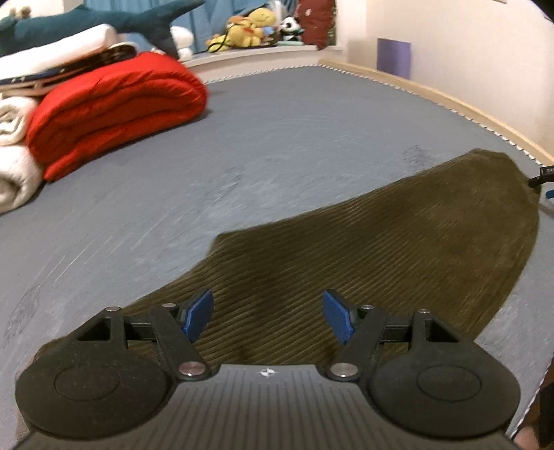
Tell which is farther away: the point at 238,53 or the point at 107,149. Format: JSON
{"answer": "point at 238,53"}
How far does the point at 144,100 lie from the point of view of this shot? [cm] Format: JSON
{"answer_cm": 58.7}
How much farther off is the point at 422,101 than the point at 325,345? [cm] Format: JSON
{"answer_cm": 57.7}
